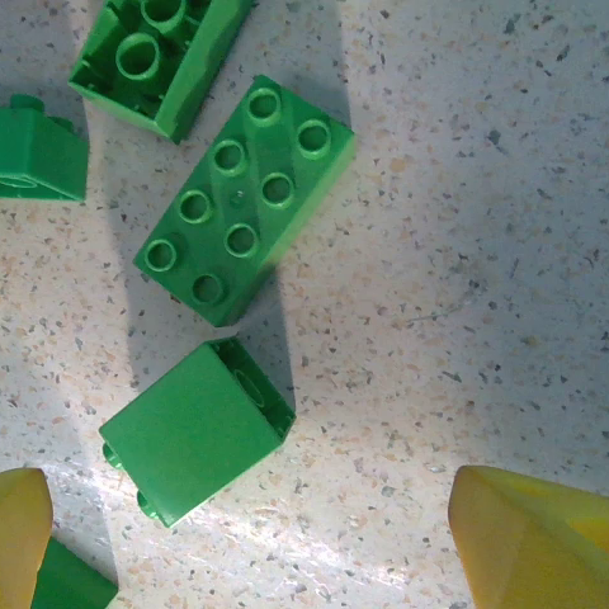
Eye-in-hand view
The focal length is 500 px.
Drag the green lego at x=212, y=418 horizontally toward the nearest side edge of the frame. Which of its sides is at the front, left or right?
left
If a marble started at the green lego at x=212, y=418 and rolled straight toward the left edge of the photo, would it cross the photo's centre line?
no
